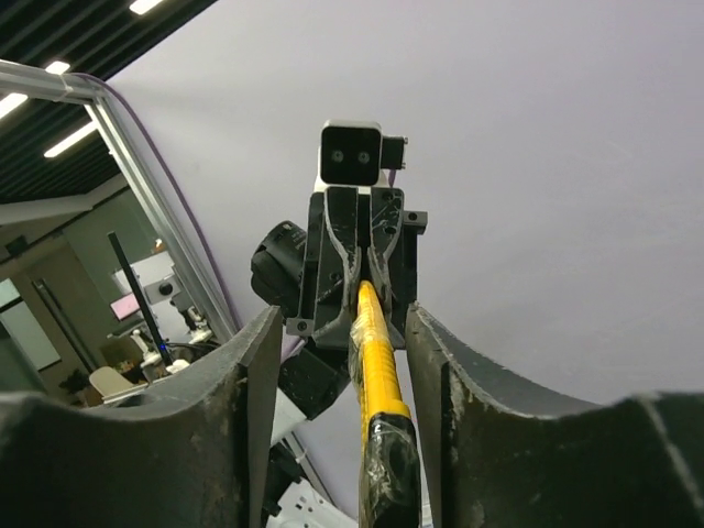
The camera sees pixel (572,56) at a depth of 23.3in.
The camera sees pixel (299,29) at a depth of 25.9in.
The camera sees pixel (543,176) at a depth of 25.0in.
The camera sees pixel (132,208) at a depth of 213.9in.
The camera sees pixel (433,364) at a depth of 4.1in.
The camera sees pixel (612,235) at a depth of 25.0in.
